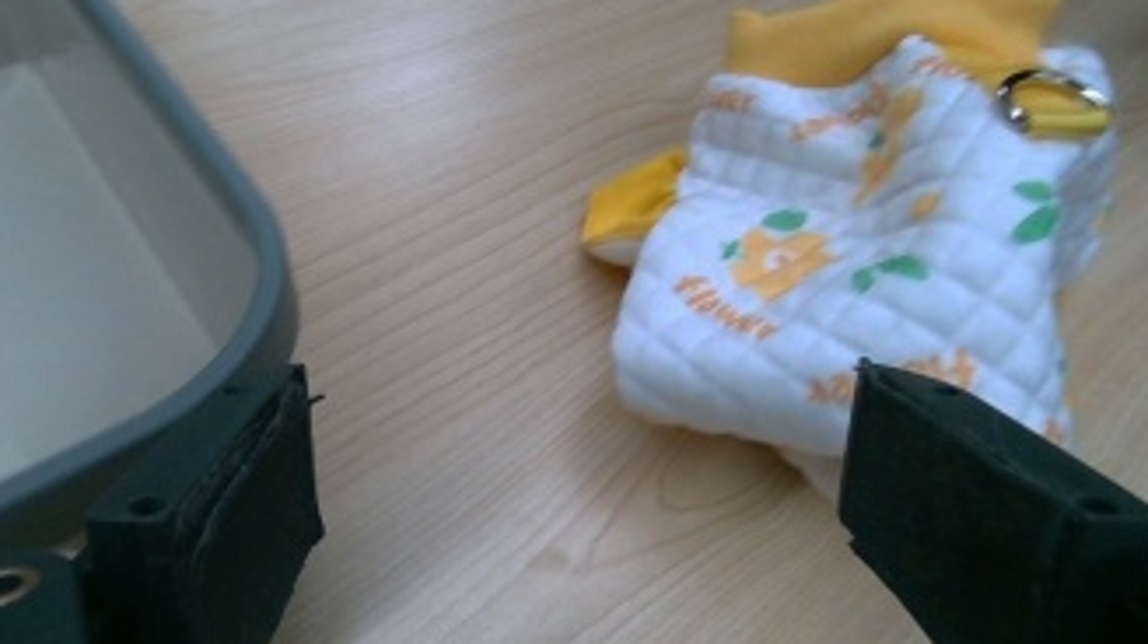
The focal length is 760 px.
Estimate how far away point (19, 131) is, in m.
0.27
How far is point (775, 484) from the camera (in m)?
0.21
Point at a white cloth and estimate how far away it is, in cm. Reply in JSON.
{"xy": [873, 232], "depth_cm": 18.4}
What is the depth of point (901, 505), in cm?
8.8
